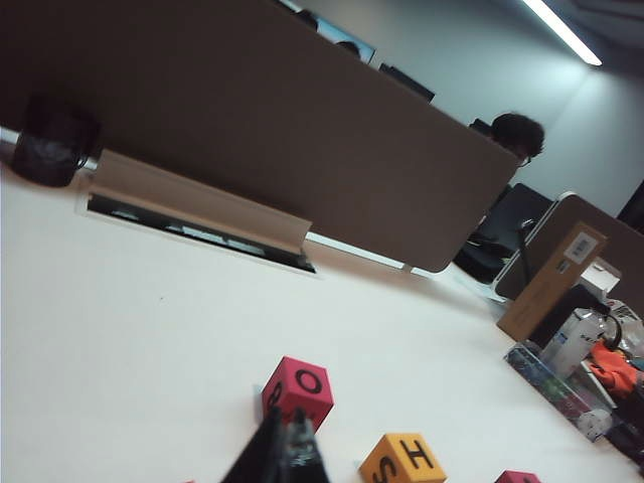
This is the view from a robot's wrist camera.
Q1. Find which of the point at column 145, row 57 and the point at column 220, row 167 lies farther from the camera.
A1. The point at column 220, row 167

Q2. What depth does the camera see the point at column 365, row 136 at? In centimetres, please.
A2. 84.0 centimeters

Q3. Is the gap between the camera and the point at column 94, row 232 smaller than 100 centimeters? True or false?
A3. True

